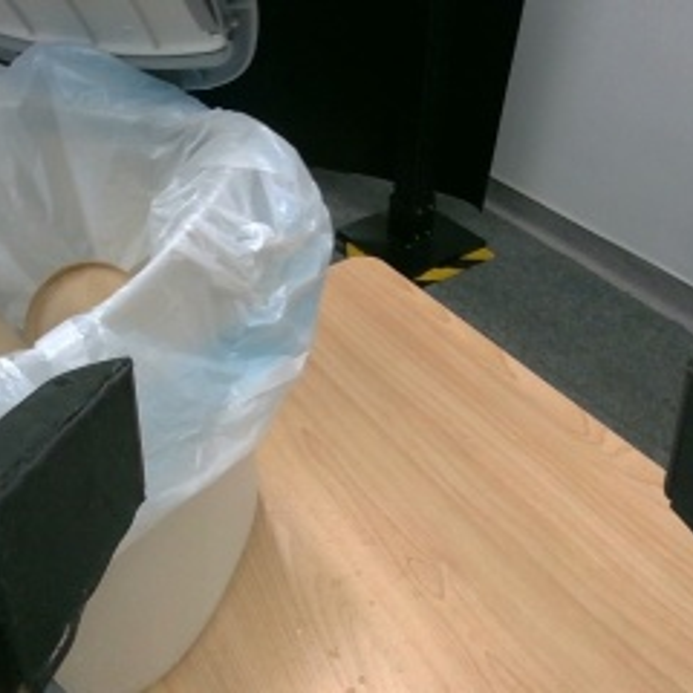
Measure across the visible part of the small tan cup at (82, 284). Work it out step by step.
True span ~ 4.3 cm
Endpoints: (27, 315), (116, 266)
Span in pixels = sqrt((116 - 27)**2 + (315 - 266)**2) = 102 px
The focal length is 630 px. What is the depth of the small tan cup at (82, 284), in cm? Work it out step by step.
Distance from the camera = focal length * true span / span in pixels = 630 * 4.3 / 102 = 26.6 cm
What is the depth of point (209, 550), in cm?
32.1
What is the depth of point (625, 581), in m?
0.374
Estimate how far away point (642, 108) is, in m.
1.399
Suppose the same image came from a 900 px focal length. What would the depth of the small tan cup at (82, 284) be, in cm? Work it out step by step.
Distance from the camera = focal length * true span / span in pixels = 900 * 4.3 / 102 = 37.9 cm
